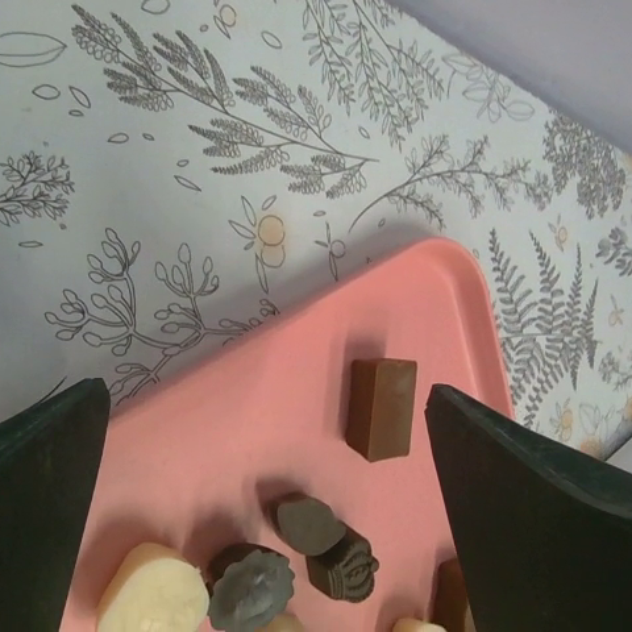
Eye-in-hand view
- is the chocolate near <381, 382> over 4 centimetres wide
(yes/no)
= no
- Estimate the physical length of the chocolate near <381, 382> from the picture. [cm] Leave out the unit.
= 4.0
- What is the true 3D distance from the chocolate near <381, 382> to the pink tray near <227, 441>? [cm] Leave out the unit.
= 6.1
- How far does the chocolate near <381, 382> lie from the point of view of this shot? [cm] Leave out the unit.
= 20.9
